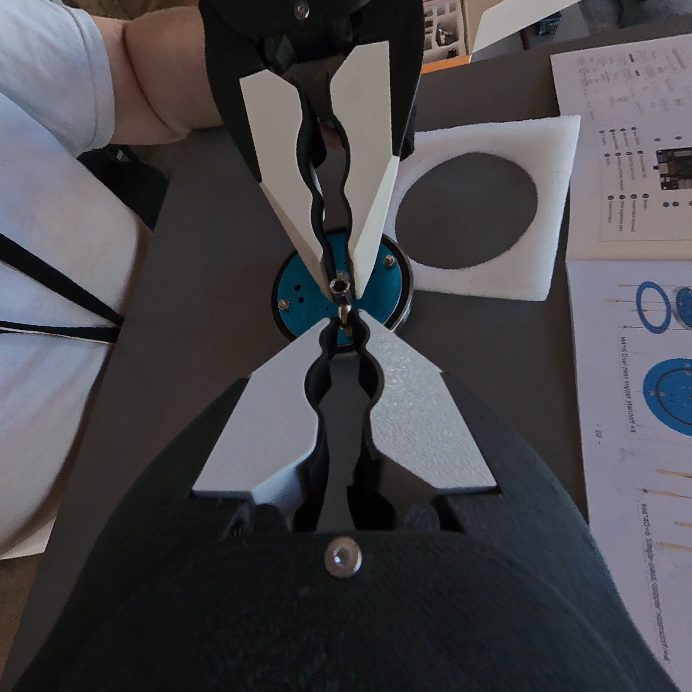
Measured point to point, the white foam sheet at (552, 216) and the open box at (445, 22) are 123.2cm apart.
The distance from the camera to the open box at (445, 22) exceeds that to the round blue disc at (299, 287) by 74.8cm.
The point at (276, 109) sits 13.1cm from the camera.
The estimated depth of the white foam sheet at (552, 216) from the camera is 17.8cm.
